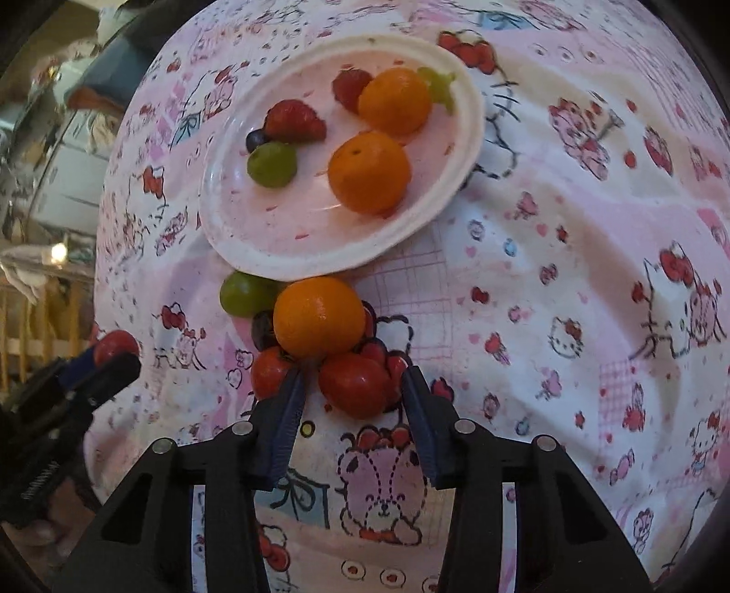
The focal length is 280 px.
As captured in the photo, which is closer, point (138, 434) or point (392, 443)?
point (392, 443)

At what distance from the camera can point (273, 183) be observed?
0.170 m

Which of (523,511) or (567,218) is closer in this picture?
(523,511)

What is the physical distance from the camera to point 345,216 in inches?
6.04

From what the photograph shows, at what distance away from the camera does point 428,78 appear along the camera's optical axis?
0.133 metres

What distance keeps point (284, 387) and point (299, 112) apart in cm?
16.7

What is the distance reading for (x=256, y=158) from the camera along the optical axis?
6.23 inches

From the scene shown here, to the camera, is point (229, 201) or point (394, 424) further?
point (229, 201)

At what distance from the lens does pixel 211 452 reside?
0.065 m

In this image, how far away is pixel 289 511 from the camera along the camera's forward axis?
119 mm

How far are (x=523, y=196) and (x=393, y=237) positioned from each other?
0.215 feet

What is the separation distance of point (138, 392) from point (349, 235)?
256 mm

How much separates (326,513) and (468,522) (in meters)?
0.099

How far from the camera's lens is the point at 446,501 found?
97 mm

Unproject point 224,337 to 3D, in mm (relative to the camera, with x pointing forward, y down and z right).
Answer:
(175, 23, -87)

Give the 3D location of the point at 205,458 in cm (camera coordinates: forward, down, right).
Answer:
(6.3, 4.5, -4.3)

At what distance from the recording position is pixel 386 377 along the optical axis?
0.120 meters

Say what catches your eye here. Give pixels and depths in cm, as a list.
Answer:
- red tomato (354, 383): 11.4 cm
- green grape (244, 294): 14.8 cm
- dark grape (263, 330): 14.9 cm
